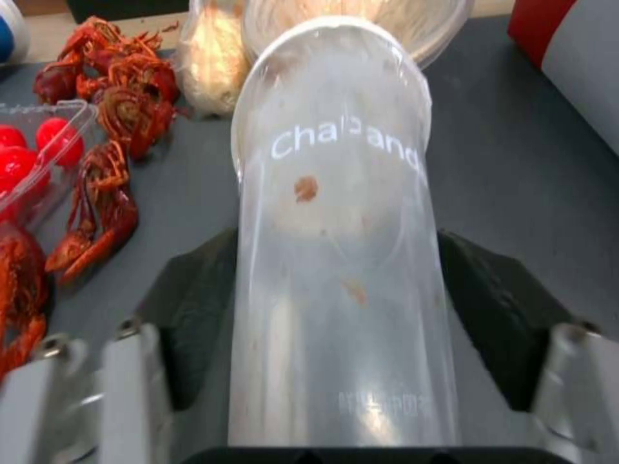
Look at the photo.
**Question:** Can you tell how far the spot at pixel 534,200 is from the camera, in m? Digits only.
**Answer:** 0.162

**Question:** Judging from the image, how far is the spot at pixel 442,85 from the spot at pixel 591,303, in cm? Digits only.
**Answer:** 14.6

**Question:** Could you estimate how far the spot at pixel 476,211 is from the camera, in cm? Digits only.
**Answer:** 16.1

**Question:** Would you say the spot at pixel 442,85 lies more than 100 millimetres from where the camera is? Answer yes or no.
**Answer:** Yes

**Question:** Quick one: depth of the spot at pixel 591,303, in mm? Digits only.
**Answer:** 130

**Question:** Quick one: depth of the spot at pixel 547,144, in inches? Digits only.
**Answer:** 7.3

